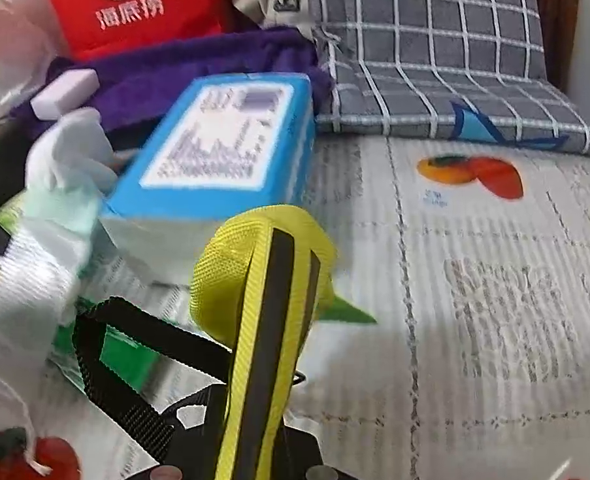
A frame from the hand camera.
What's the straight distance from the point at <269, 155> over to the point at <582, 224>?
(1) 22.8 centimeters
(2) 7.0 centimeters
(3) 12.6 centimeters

1

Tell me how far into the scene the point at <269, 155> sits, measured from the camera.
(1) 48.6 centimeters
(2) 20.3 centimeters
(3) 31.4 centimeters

2

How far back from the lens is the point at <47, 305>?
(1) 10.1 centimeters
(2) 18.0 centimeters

2

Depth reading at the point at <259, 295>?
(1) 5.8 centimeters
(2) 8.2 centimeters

2

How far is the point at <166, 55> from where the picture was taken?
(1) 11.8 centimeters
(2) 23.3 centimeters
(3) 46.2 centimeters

3

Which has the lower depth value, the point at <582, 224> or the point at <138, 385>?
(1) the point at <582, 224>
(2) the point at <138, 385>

2

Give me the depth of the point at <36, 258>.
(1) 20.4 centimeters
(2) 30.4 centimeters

1

